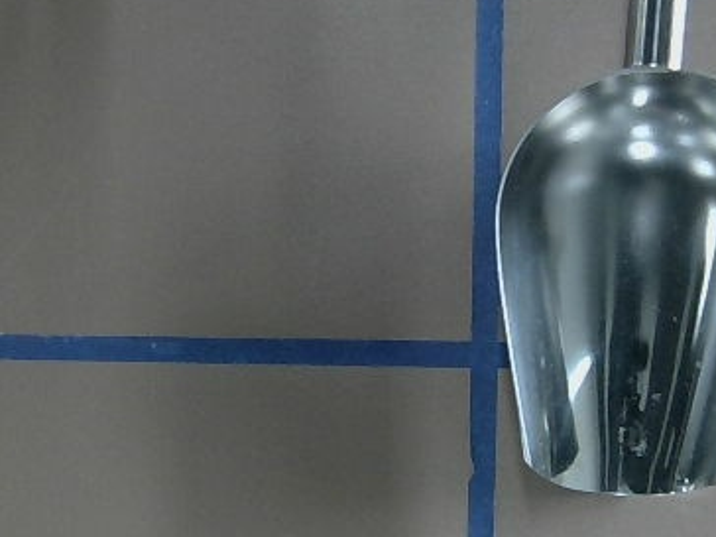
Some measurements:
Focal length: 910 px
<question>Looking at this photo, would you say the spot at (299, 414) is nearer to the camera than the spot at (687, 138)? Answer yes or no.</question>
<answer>No.</answer>
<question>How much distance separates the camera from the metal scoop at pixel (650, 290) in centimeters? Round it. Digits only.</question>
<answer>31</answer>
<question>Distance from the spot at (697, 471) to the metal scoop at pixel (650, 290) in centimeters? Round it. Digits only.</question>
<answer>6</answer>
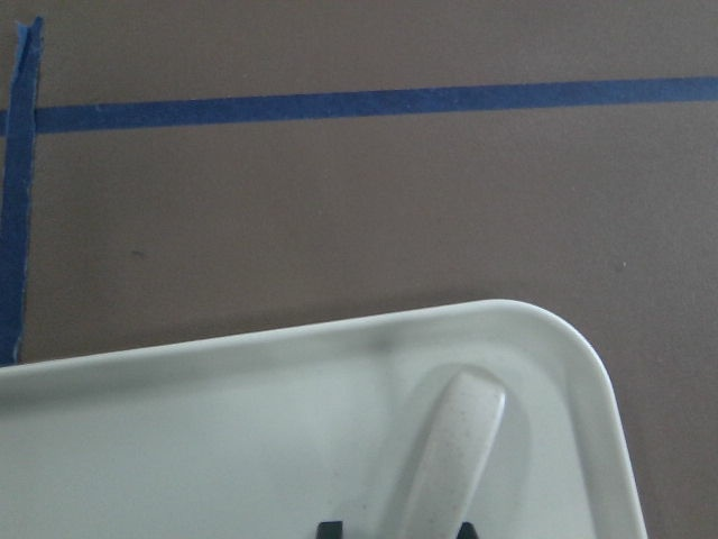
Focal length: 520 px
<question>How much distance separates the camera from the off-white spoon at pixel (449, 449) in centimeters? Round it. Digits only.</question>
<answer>16</answer>
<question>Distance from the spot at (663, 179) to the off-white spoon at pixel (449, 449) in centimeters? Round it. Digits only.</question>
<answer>12</answer>
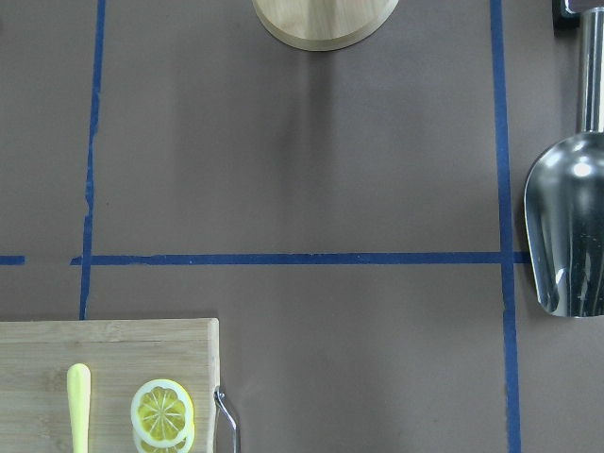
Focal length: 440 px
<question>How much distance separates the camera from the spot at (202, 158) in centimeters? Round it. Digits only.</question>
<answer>43</answer>
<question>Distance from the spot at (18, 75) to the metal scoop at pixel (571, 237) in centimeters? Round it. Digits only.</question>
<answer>57</answer>
